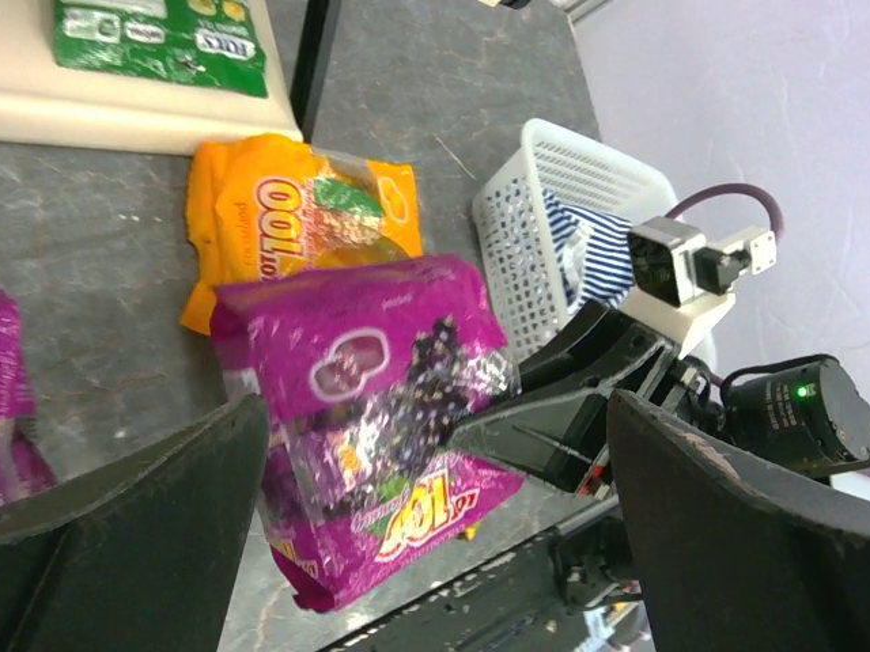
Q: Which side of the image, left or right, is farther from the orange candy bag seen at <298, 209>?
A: right
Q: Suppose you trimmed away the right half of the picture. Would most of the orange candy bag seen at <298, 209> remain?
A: yes
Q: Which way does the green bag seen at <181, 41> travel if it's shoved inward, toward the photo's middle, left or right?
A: right
